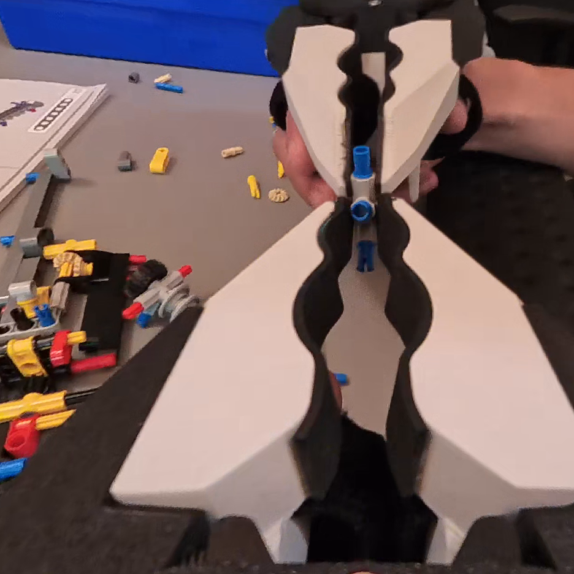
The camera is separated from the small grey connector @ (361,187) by 5.5 inches.
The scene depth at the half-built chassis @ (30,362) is 8.4 inches.
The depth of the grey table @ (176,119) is 16.1 inches.
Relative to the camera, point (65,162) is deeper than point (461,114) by 5.0 inches.
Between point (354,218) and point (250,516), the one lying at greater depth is point (354,218).
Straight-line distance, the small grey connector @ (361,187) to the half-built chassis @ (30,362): 5.9 inches.
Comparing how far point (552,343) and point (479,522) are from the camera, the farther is point (552,343).
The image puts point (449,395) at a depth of 3.0 inches.
